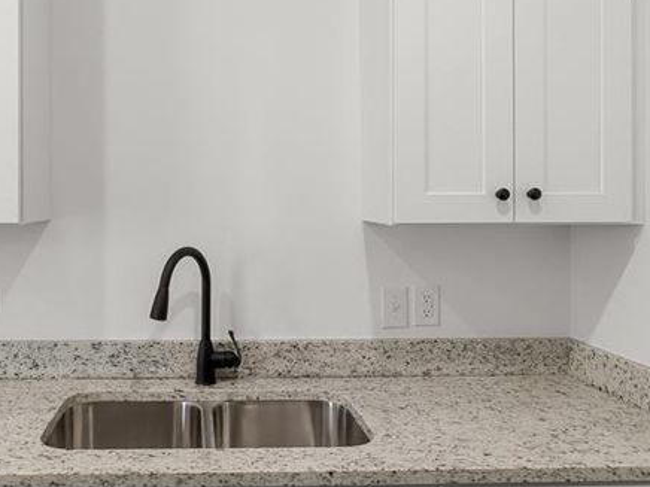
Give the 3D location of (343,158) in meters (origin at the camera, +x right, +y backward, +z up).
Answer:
(0.05, -2.19, 0.23)

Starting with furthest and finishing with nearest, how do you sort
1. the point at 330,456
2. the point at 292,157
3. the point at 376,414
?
1. the point at 292,157
2. the point at 376,414
3. the point at 330,456

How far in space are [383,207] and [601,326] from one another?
2.13 feet

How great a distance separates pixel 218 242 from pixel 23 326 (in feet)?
1.83

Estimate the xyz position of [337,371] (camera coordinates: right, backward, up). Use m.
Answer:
(0.03, -2.19, -0.33)

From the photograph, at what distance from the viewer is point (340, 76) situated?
2.18m

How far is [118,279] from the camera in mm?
2104

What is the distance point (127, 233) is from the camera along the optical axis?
82.7 inches

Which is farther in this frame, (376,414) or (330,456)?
(376,414)

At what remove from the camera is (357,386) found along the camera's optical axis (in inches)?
82.8

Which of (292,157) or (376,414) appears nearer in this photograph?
(376,414)

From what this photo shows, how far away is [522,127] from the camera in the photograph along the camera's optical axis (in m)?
1.91

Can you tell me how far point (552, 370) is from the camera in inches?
90.6

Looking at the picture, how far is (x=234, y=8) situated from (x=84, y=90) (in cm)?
45

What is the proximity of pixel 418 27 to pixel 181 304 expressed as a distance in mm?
912

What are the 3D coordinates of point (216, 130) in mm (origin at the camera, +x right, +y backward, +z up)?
(-286, -2130, 299)

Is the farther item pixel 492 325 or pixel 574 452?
pixel 492 325

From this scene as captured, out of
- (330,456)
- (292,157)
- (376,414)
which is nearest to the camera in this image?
(330,456)

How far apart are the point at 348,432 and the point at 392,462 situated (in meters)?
0.46

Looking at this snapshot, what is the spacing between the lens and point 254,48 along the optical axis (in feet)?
7.01

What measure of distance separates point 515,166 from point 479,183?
89mm

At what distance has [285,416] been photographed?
2.03 meters

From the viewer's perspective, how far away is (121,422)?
196 centimetres
